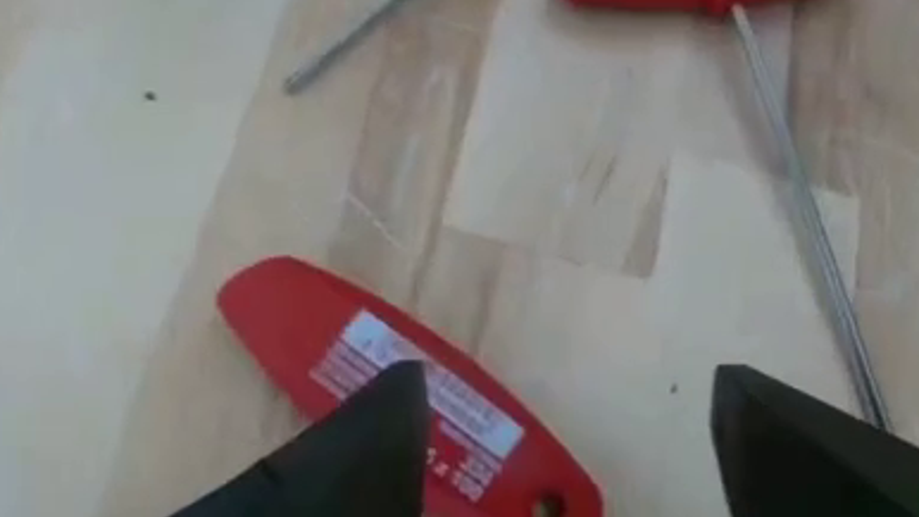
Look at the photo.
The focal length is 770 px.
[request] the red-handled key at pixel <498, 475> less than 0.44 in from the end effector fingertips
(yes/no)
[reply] no
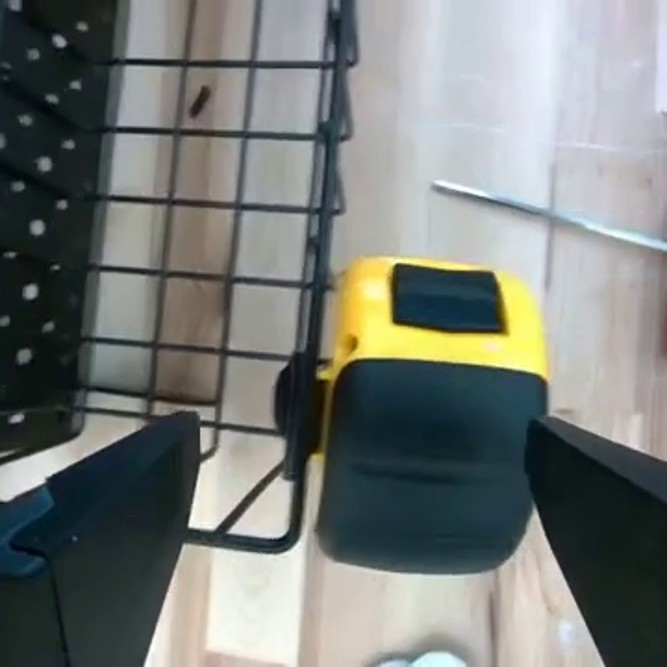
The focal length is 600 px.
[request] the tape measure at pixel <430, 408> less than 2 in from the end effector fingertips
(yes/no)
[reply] yes
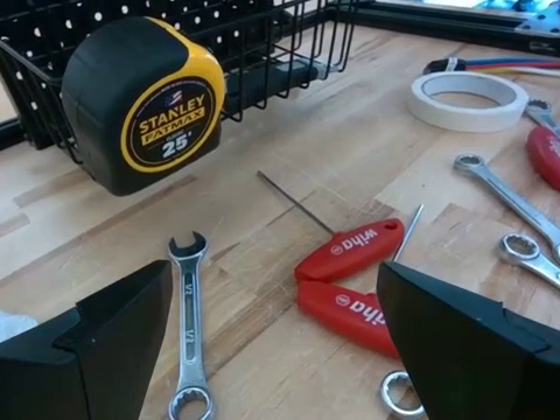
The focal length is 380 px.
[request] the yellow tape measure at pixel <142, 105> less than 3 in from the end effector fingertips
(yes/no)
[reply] no
